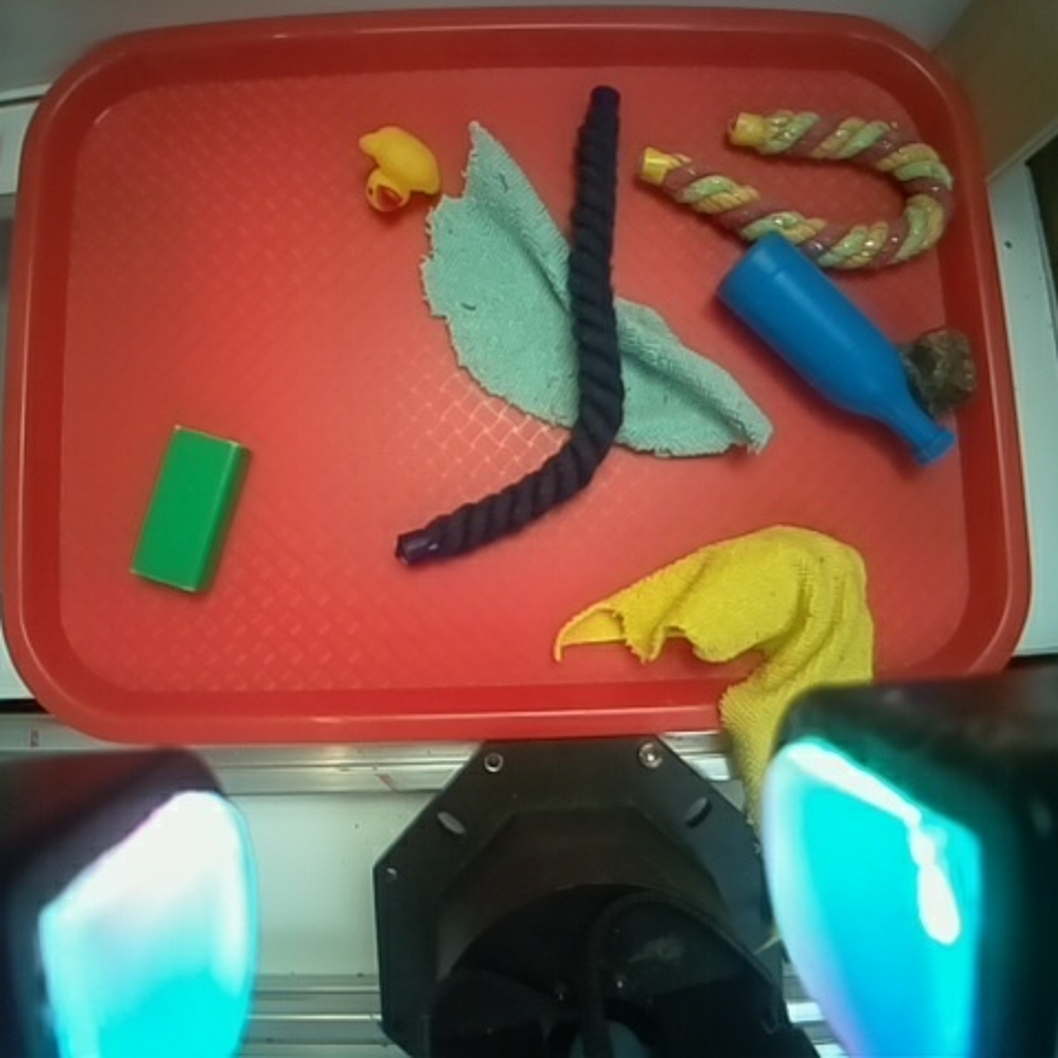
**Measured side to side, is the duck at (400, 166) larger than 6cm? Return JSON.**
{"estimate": false}

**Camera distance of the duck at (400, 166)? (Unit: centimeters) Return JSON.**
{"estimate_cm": 31.2}

